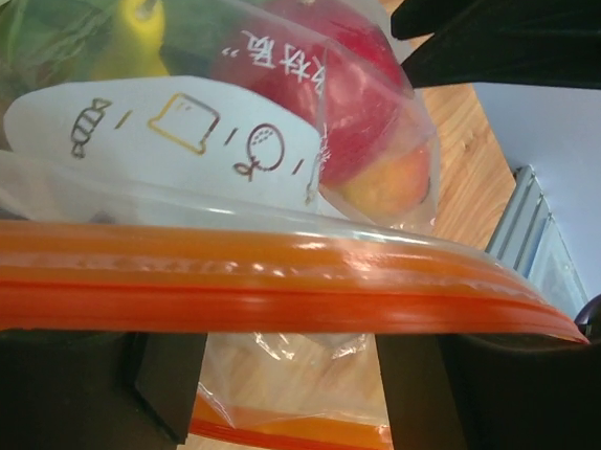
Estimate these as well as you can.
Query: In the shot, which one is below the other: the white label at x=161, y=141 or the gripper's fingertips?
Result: In the shot, the gripper's fingertips are below the white label at x=161, y=141.
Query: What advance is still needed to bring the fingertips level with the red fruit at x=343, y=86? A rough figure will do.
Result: 4 cm more.
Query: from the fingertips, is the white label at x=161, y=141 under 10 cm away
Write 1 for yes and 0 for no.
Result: 1
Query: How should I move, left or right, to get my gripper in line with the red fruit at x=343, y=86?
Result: Easy: right.
